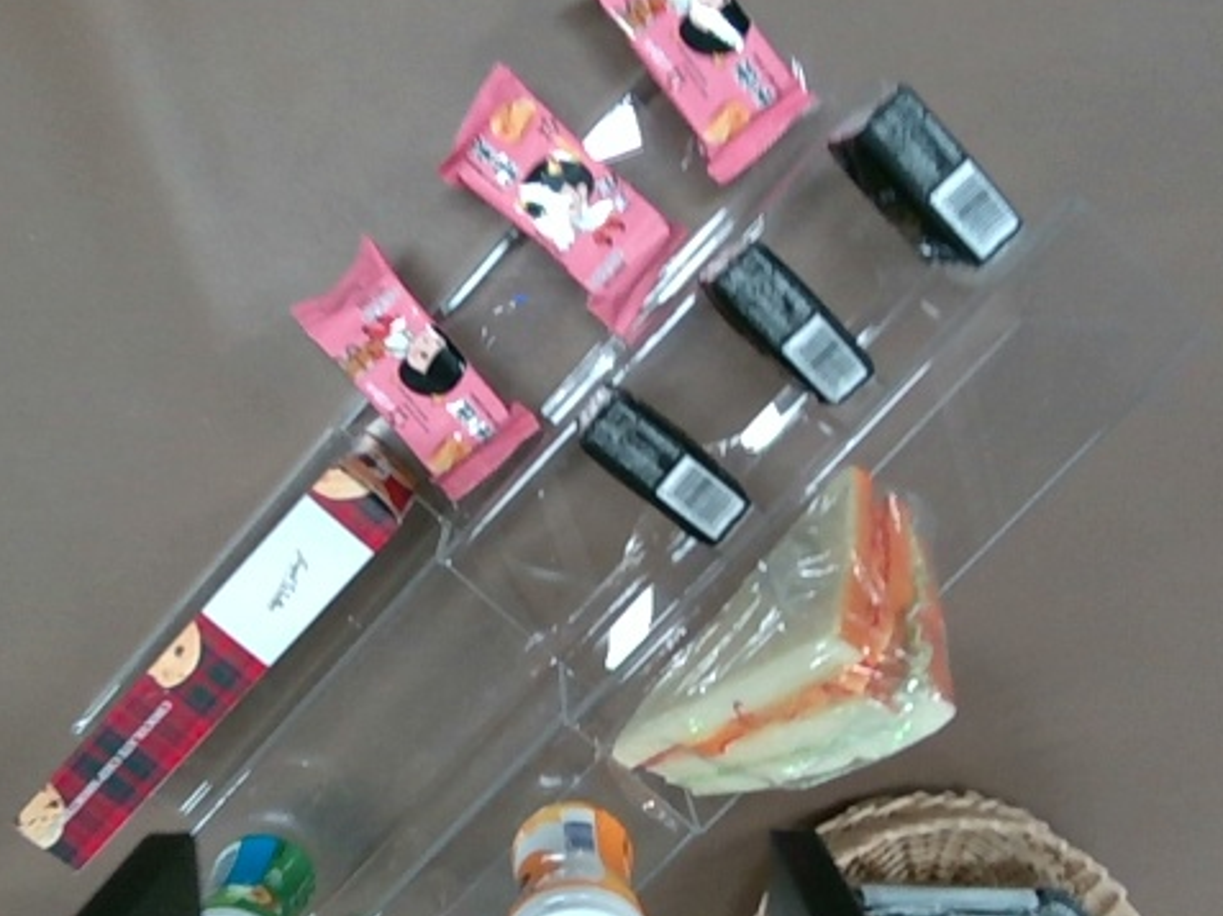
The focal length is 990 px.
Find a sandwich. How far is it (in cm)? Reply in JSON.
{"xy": [816, 653], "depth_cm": 30.3}
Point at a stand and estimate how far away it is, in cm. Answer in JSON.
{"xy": [955, 401], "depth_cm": 53.7}
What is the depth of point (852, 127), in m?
0.392
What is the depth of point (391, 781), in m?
0.572
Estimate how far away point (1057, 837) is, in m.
0.536
